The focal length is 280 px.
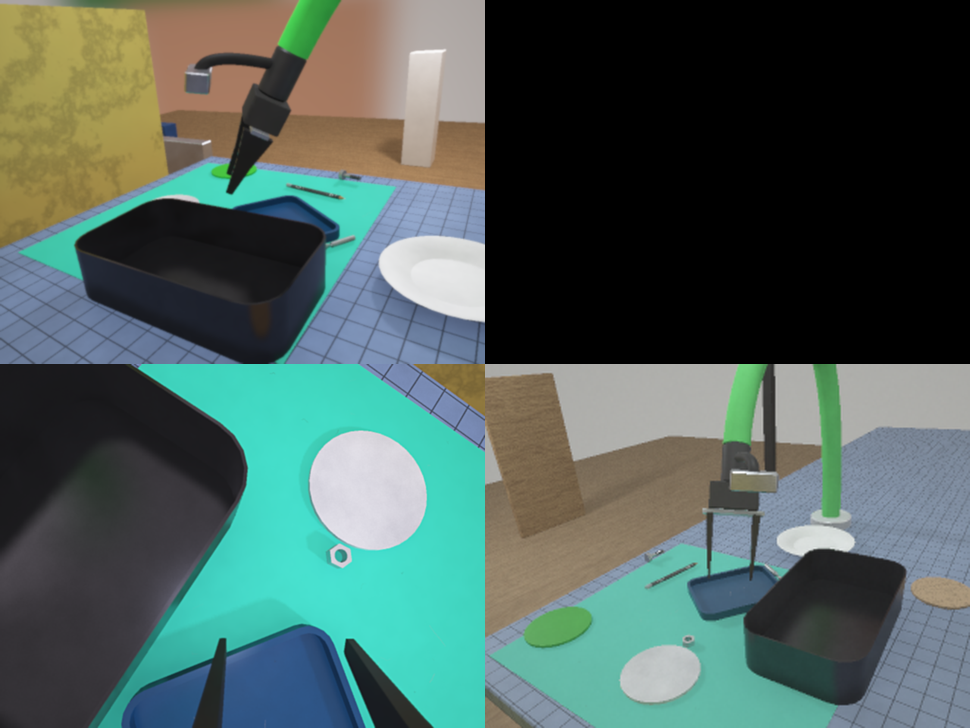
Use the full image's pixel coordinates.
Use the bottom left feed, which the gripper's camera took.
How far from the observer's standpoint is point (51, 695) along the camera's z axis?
0.176 metres

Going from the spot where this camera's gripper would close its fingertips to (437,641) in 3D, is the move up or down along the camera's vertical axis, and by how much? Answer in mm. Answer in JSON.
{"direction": "down", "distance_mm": 27}

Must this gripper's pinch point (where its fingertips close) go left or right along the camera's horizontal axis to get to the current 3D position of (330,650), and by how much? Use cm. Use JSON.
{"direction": "right", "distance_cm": 4.0}

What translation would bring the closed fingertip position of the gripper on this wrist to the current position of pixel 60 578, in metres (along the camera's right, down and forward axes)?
(-0.144, -0.025, 0.055)

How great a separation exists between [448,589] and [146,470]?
255mm

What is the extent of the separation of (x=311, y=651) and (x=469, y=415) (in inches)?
10.15

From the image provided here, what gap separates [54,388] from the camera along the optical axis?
7.42 inches

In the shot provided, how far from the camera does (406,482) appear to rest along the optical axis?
0.230 m

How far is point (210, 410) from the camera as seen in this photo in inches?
8.81

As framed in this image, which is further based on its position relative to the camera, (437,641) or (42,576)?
(437,641)

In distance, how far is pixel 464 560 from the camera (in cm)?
23.0

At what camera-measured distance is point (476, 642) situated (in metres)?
0.220

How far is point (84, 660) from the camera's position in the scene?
182 millimetres

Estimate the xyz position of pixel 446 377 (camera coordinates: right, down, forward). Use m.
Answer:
(0.299, -0.247, 0.407)

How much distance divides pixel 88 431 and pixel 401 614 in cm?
27.4

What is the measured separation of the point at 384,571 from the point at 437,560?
0.048m

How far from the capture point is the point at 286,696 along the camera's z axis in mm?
193

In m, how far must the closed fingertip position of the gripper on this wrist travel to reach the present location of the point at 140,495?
0.145

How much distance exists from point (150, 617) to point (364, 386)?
261 millimetres

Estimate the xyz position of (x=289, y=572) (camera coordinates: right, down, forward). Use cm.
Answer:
(3.5, 2.0, 21.1)

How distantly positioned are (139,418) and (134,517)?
0.247 ft

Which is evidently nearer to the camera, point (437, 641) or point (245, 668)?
point (245, 668)

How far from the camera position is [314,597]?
0.689 ft

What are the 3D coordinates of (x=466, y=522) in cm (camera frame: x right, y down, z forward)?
(19.1, -2.0, 23.6)
